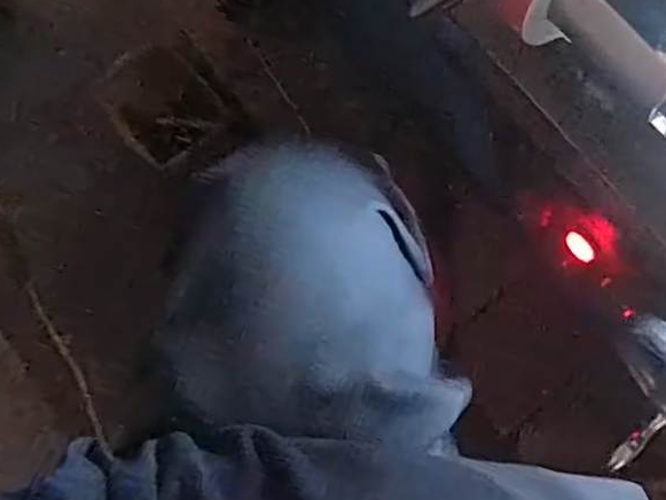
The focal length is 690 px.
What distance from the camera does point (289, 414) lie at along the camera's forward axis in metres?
0.342

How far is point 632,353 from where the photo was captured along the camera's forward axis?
457 millimetres

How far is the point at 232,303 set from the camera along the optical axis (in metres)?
0.381

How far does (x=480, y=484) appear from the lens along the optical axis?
11.30 inches

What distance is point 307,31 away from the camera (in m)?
0.731

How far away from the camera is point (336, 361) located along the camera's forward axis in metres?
0.360

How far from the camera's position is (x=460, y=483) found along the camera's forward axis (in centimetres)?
29.2

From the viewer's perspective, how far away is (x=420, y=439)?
372 millimetres
